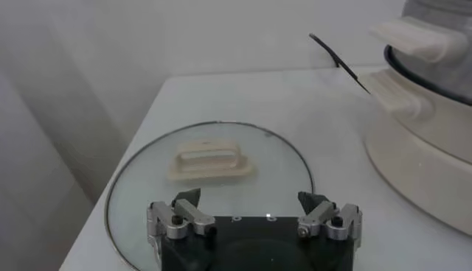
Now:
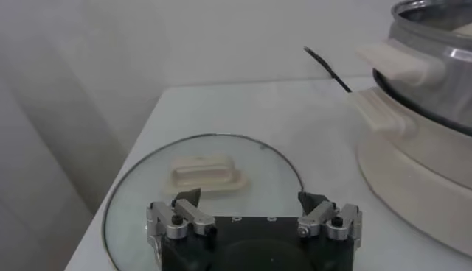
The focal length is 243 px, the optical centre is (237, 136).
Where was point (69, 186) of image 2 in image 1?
[70, 177]
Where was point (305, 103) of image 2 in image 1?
[310, 91]
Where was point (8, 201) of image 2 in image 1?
[8, 190]
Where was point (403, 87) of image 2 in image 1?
[419, 66]
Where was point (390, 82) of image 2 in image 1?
[403, 63]
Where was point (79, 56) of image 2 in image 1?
[79, 44]
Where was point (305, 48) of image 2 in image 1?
[310, 35]
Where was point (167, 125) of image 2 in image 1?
[169, 113]
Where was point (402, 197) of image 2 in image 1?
[414, 183]
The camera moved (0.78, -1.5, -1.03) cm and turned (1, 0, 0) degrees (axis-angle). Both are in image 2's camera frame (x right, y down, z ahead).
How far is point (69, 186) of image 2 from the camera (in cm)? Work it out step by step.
Same point in image 1: (70, 177)
Lens distortion: small
Corrected for the turn = (70, 177) rotated by (-1, 0, 0) degrees = (69, 181)
Shift in y = 181 - 186 = -5 px, too small to triangulate
Estimated depth ~ 65.2 cm
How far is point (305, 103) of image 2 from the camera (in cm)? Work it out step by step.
Same point in image 1: (310, 91)
Lens distortion: small
Corrected for the turn = (310, 91) rotated by (-1, 0, 0) degrees = (310, 95)
Shift in y = 95 - 103 = -8 px, too small to triangulate
Estimated depth ~ 54.6 cm
